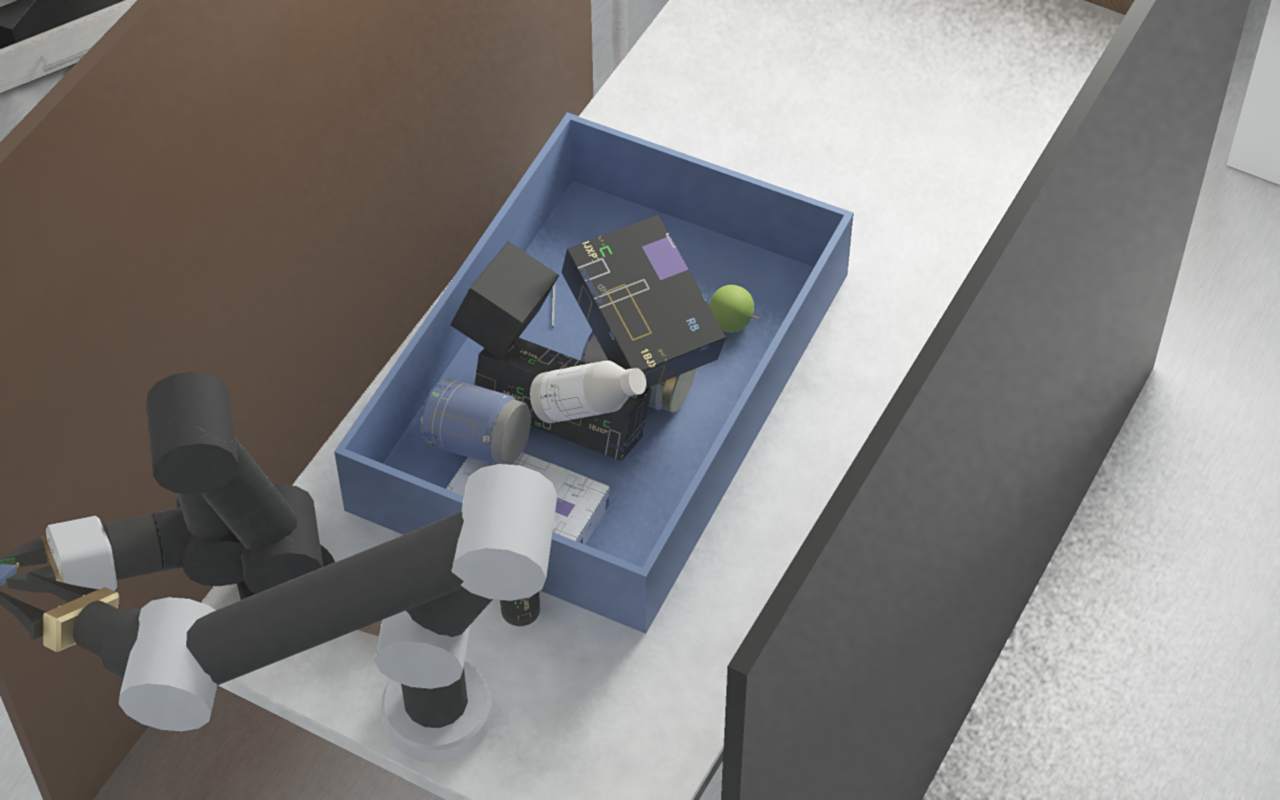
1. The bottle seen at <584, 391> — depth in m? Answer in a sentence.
The camera sees the bottle seen at <584, 391> at a depth of 2.84 meters.
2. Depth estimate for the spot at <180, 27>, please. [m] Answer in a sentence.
The spot at <180, 27> has a depth from the camera of 2.91 meters.
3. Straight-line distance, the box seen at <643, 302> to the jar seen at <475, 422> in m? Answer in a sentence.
The real-world distance between the box seen at <643, 302> and the jar seen at <475, 422> is approximately 0.25 meters.
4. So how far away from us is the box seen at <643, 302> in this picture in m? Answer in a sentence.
The scene depth at the box seen at <643, 302> is 2.92 meters.
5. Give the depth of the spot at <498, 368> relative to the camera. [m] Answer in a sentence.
In this image, the depth of the spot at <498, 368> is roughly 2.96 meters.
